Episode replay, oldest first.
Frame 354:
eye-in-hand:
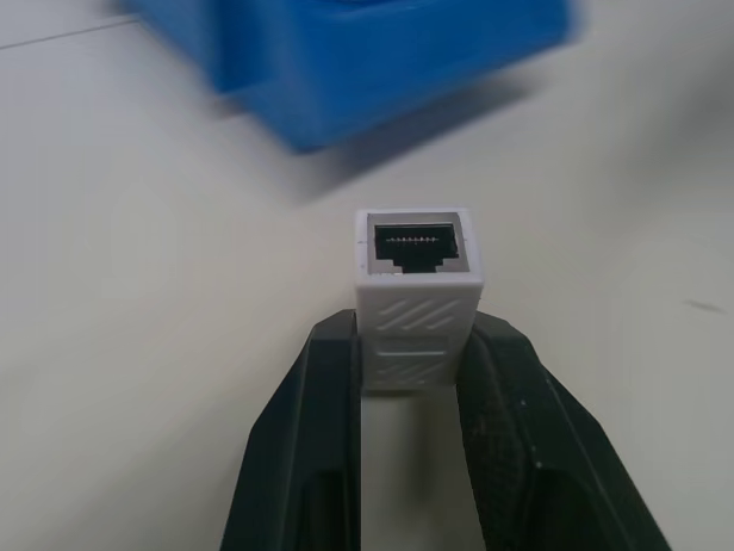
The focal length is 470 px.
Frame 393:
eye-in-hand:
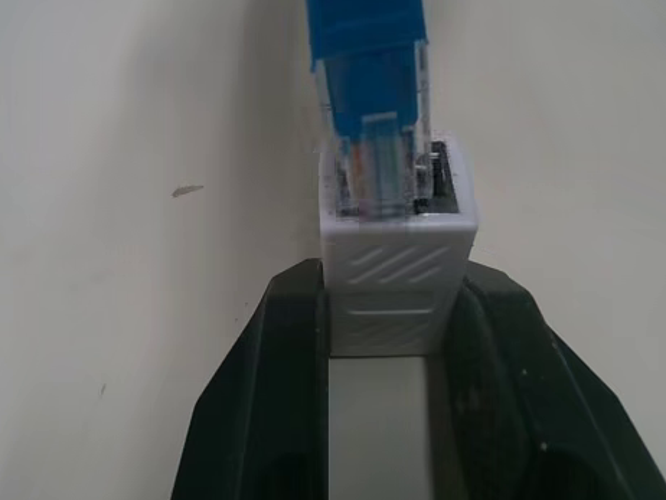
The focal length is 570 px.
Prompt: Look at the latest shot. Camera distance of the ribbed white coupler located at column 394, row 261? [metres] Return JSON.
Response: {"value_m": 0.076}

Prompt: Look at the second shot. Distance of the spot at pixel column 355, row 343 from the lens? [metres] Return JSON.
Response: {"value_m": 0.093}

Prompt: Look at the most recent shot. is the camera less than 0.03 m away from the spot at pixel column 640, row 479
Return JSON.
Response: {"value": false}

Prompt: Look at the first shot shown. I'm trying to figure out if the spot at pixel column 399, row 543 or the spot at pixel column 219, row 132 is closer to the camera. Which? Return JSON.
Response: {"value": "spot at pixel column 399, row 543"}

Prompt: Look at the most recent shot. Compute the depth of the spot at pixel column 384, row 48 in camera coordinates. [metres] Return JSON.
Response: {"value_m": 0.065}

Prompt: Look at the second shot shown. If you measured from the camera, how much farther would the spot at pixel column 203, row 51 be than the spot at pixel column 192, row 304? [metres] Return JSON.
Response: {"value_m": 0.047}

